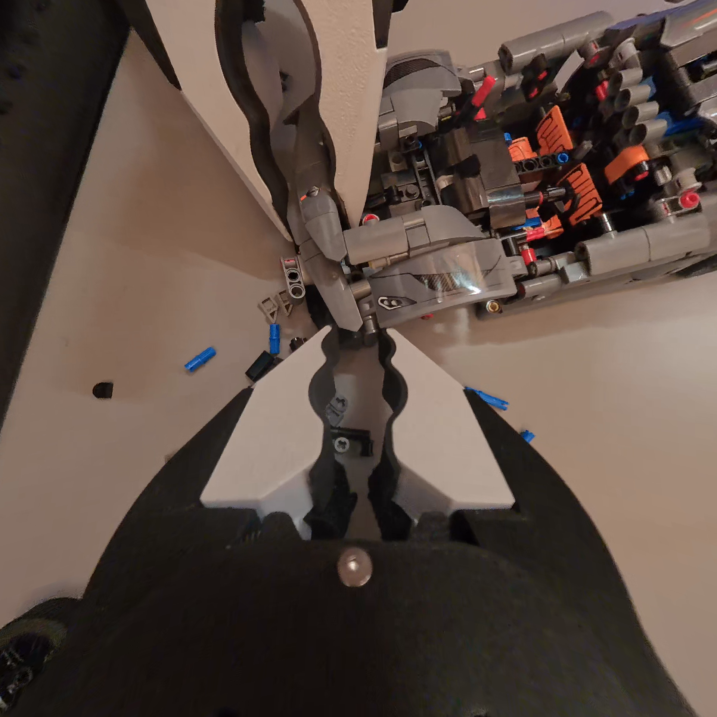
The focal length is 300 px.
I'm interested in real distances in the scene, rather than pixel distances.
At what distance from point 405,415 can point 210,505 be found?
51 millimetres

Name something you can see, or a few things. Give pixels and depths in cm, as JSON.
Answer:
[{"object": "model", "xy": [543, 174], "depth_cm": 14.2}, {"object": "grey panel", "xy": [322, 217], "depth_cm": 12.3}, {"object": "table", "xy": [116, 291], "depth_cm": 16.2}]

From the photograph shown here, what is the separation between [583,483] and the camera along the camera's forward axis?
0.510 ft

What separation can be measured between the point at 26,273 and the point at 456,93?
22.6 centimetres

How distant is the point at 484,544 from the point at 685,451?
0.182 m

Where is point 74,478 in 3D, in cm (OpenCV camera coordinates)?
(-14.0, 5.9, 14.8)

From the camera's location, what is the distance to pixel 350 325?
127mm

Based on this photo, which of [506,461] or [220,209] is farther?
[220,209]

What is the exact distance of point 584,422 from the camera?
0.160m

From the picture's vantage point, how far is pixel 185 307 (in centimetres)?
16.2

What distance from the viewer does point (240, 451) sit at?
0.241 ft

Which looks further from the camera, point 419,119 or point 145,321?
point 145,321

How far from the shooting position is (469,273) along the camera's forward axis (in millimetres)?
118

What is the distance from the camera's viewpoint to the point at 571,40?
134mm

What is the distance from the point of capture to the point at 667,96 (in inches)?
4.74

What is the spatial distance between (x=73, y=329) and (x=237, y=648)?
0.187m

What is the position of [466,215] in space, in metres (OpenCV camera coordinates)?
(0.047, -0.062, 0.130)

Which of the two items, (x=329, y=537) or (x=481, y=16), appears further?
(x=481, y=16)
